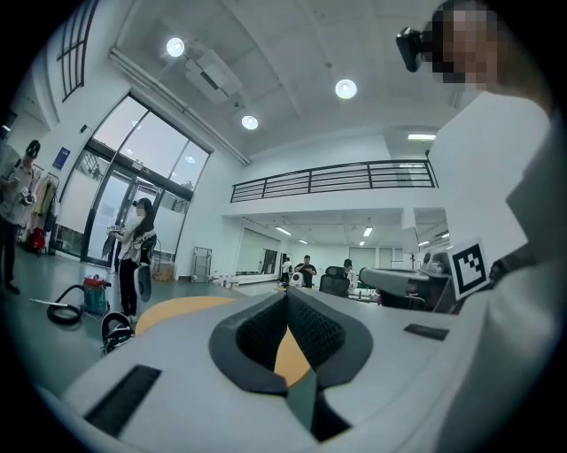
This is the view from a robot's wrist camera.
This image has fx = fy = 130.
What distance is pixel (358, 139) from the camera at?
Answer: 306.9 centimeters or so.
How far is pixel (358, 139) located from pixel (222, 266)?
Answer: Roughly 581.6 centimeters in a straight line.
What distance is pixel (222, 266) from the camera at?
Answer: Maybe 430.8 centimeters.
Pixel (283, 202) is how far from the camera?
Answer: I'd estimate 329.0 centimeters.
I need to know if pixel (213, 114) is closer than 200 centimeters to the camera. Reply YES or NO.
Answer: NO
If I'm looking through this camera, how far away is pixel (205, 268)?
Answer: Approximately 363.3 centimeters.
